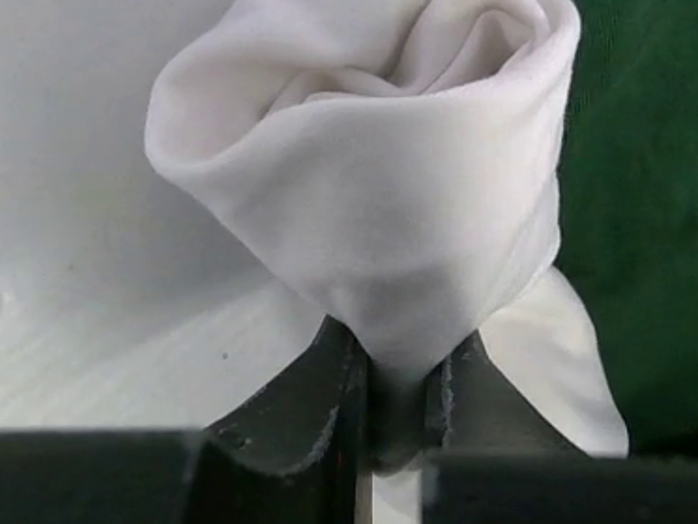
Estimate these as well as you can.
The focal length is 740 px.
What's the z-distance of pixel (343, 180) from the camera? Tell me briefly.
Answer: Roughly 11.7 centimeters.
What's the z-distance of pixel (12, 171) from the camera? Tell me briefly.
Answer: Roughly 12.9 centimeters.
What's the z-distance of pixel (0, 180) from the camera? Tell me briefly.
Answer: Roughly 12.9 centimeters.
